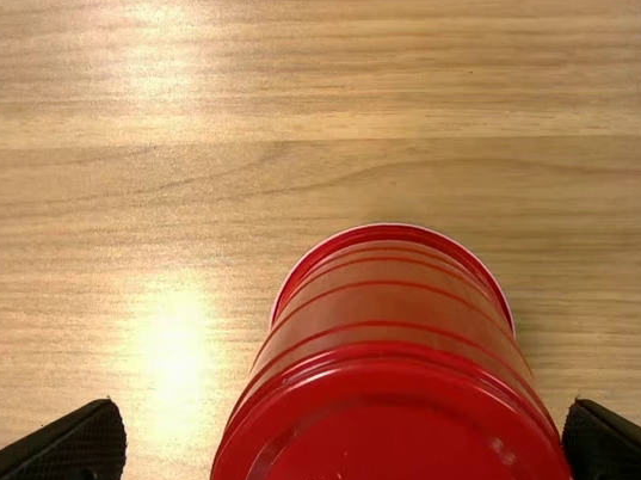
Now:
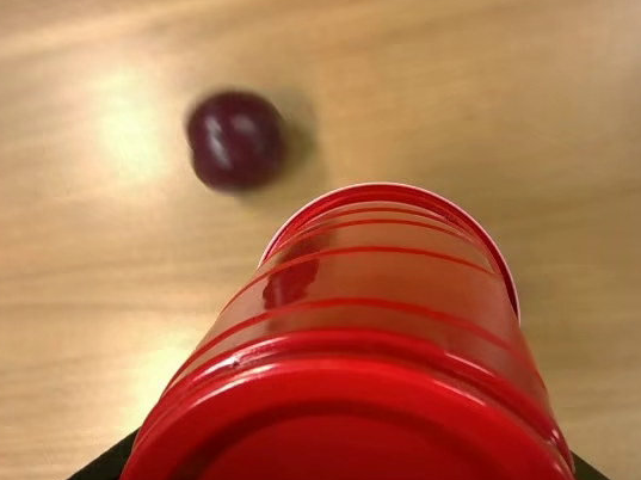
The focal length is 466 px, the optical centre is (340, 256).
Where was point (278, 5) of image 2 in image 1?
[463, 156]
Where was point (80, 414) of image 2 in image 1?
out of view
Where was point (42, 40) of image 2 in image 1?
[101, 131]
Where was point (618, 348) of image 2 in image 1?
out of view
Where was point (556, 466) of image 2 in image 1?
on the gripper
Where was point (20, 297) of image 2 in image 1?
hidden
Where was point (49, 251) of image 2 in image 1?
hidden
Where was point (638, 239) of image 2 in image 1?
out of view
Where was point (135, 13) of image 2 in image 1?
[243, 120]
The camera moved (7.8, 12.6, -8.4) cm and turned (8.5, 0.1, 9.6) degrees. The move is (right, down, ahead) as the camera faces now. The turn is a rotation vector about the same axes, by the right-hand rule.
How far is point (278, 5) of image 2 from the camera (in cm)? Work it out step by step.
Same point in image 1: (463, 156)
Lens distortion: small
Without the rotation = (463, 156) rotated by (-8.5, -0.1, -9.6) degrees = (447, 208)
Shift in y = 208 - 5 = 203 px
Pixels from centre = 208 - 256 = -48 px
Depth = (focal length × move down - pixels from centre × move ahead) / shift = (466 × 12.6 - (-48) × (-8.4)) / 203 = (5871.6 - 403.2) / 203 = 5468.4 / 203 = 26.9 cm
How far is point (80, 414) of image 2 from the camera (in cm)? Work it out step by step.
Same point in image 1: out of view, so can't triangulate
Depth by eye ≈ 26.9 cm
